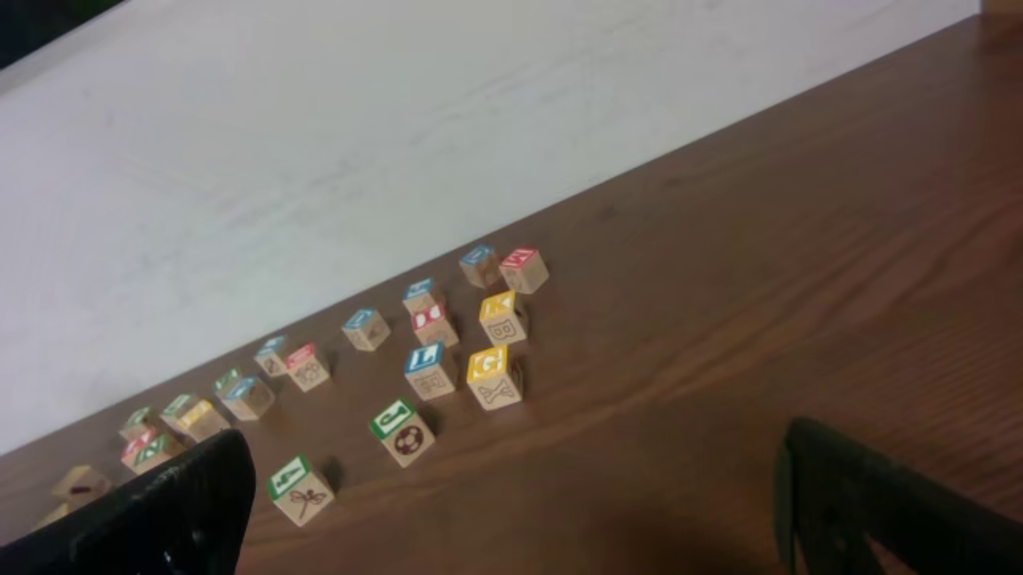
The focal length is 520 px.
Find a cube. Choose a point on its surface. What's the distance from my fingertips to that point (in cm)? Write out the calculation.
Where the fingertips would meet: at (505, 475), depth ~ 9.5 cm
Cube: at (299, 489), depth ~ 34.9 cm
Forward = object depth - fingertip depth = 34.9 - 9.5 = 25.4 cm
Right of the fingertips ~ -14.0 cm
Down from the fingertips ~ 10.3 cm
Total distance = sqrt(forward**2 + right**2 + down**2) = sqrt(25.4**2 + (-14.0)**2 + 10.3**2) = 30.8 cm
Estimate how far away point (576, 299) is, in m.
0.439
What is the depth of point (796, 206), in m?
0.414
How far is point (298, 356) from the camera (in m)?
0.502
